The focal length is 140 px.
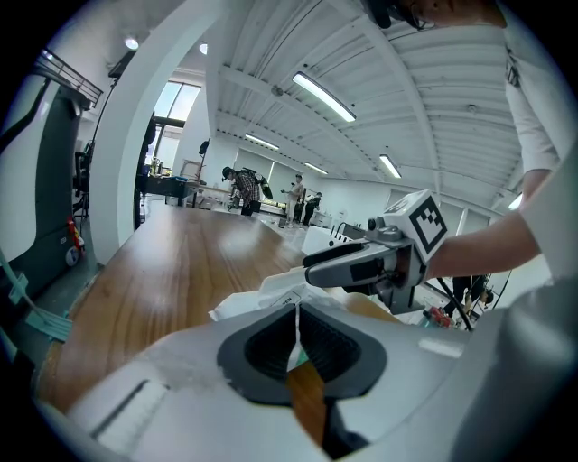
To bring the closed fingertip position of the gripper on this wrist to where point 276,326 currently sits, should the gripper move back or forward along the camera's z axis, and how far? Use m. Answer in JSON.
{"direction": "back", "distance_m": 0.033}

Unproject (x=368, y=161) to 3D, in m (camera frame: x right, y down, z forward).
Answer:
(2.190, -2.074, 3.339)

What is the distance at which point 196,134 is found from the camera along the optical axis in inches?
154.04

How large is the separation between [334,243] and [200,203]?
3.893 meters

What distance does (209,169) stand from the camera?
14.889 ft

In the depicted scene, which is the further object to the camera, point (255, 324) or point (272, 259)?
point (272, 259)

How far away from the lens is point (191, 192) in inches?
54.65

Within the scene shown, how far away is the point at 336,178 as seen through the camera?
4.976 m

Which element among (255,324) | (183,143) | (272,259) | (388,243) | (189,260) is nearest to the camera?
(255,324)

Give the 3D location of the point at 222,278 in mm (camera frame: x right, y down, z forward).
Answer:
(-151, 96, 267)

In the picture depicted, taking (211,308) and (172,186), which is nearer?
(211,308)

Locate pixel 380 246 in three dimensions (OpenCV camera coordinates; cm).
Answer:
(10.7, 1.6, 14.8)

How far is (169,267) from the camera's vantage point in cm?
22.6

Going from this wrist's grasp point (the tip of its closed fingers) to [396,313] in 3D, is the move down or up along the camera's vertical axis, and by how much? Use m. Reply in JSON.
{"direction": "down", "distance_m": 0.058}

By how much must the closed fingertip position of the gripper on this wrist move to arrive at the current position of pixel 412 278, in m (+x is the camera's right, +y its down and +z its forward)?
(0.125, -0.004, 0.008)

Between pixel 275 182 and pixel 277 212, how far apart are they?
1165 mm

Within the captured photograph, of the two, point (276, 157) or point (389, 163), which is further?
point (276, 157)

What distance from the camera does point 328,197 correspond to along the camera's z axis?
5.128 metres

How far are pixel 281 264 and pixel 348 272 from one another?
0.297 metres

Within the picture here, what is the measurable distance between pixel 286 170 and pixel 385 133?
141.61 inches

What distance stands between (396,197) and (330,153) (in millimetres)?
2616

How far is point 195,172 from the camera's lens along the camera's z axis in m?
4.435

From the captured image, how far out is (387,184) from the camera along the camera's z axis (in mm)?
3926

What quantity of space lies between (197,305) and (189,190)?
153.0 centimetres

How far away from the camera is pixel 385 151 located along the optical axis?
104.72 inches

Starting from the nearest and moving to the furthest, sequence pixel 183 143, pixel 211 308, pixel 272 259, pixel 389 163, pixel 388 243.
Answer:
pixel 388 243 < pixel 211 308 < pixel 272 259 < pixel 389 163 < pixel 183 143

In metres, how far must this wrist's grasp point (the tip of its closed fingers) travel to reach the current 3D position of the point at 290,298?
0.064
